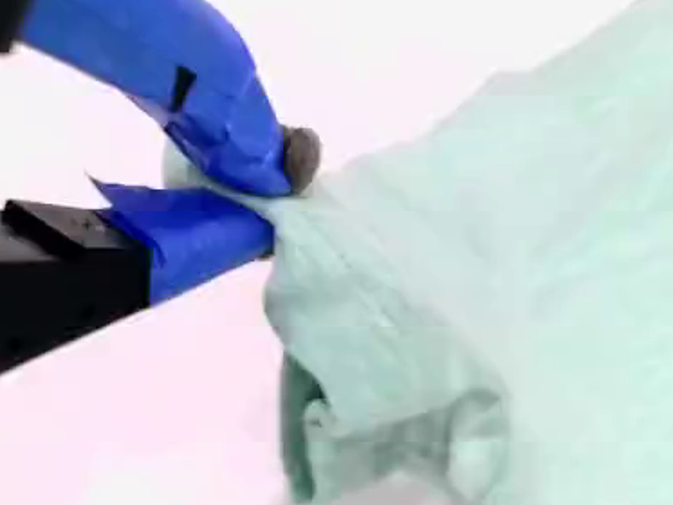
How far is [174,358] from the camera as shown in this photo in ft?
0.706

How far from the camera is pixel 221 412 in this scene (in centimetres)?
19.9

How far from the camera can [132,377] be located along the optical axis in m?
0.221

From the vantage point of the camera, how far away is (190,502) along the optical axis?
0.639ft
